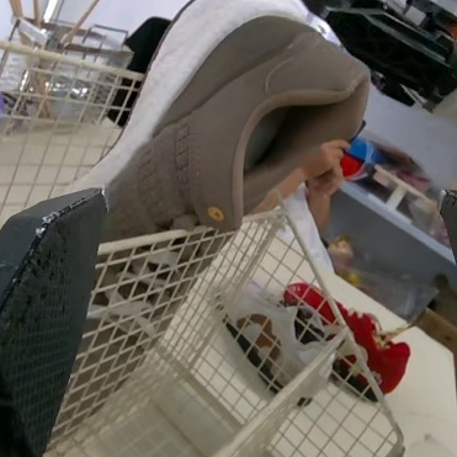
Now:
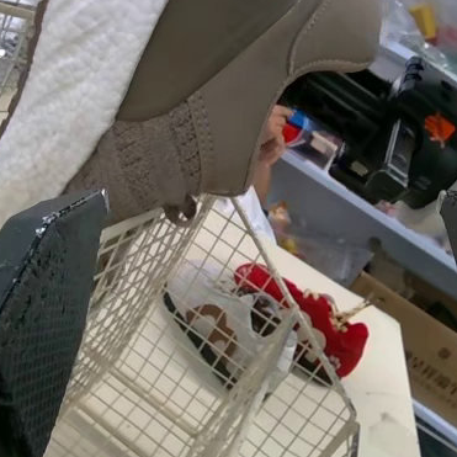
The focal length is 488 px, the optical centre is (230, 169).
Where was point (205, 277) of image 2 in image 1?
[254, 289]
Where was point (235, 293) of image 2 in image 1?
[283, 306]
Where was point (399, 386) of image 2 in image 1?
[445, 409]
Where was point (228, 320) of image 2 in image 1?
[273, 328]
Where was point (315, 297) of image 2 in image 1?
[359, 315]
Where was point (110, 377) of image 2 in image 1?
[165, 367]
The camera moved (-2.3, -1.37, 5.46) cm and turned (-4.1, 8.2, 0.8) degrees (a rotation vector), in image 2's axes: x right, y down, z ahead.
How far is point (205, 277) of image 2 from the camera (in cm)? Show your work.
In image 1: (254, 289)
Lens distortion: small
Without the rotation = (254, 289) rotated by (4.1, -8.2, -0.8) degrees = (186, 253)
Shift in y = 253 - 277 = -24 px
Pixels from centre = 253 - 169 = 84 px
Depth = (focal length * move down - pixels from centre * move ahead) / shift = (488 * (-1.37) - 84 * 5.46) / (-24) = (-668.56 - 458.64) / (-24) = -1127.2 / (-24) = 47.0 cm
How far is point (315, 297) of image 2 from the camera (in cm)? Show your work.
In image 1: (359, 315)
Lens distortion: small
Without the rotation = (359, 315) rotated by (4.1, -8.2, -0.8) degrees = (287, 273)
Shift in x = 287 - 315 = -28 px
Pixels from centre = 287 - 230 = 57 px
Depth = (focal length * move right - pixels from centre * move ahead) / shift = (488 * (-2.3) - 57 * 5.46) / (-28) = (-1122.4 - 311.22) / (-28) = -1433.62 / (-28) = 51.2 cm
